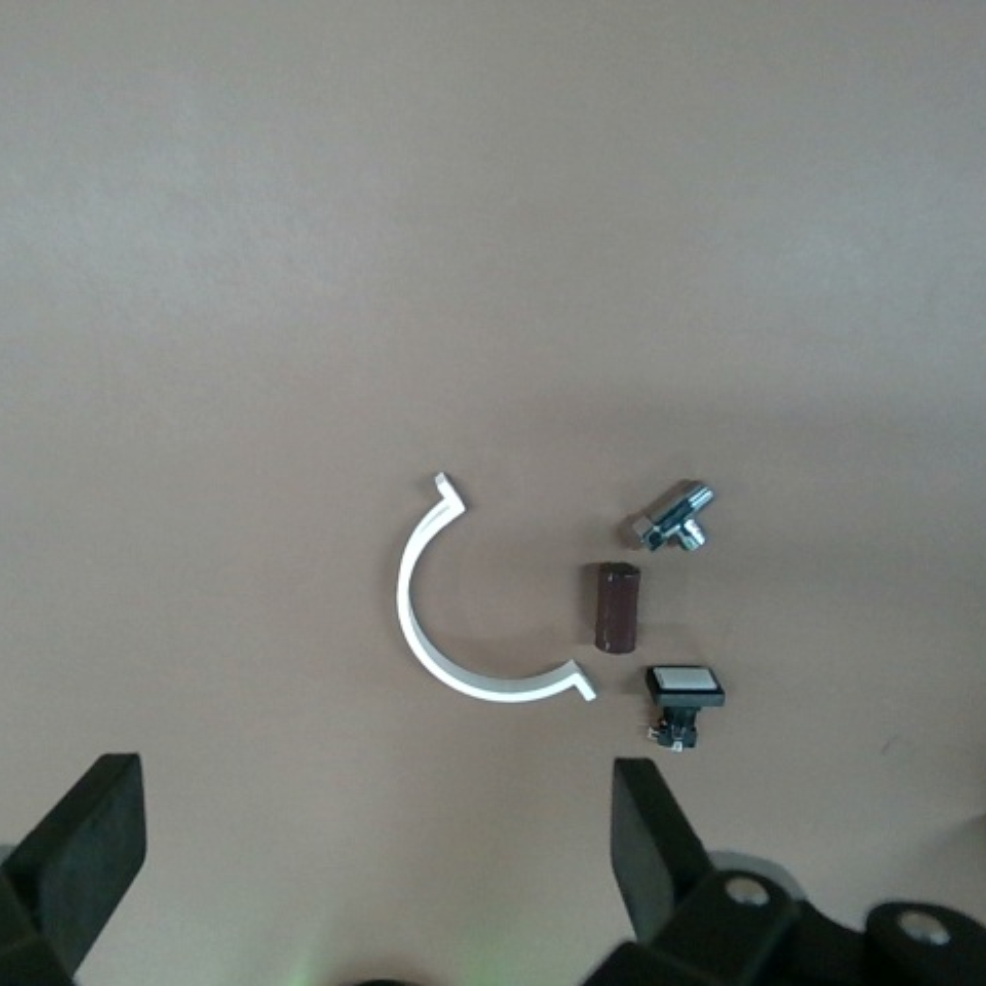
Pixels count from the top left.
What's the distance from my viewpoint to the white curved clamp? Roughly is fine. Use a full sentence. Measured from the camera, the white curved clamp is 587 millimeters away.
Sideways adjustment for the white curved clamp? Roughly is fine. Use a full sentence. Centering the tool tip on the white curved clamp calls for a sideways translation of 60 millimeters right.
